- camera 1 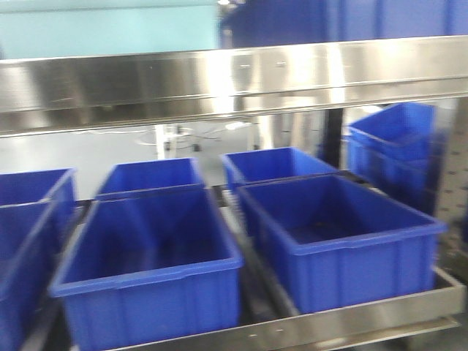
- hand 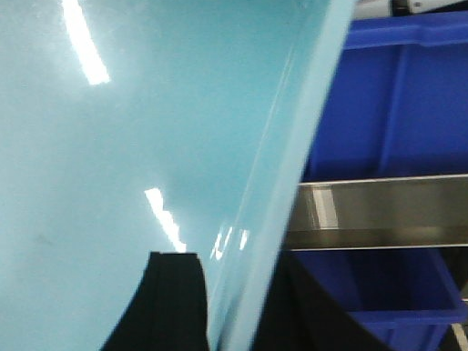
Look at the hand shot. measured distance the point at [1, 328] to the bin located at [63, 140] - 0.083 meters
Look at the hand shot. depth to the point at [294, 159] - 0.099 meters
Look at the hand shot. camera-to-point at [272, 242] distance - 0.092 meters
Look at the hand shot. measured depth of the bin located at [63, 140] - 0.173 meters
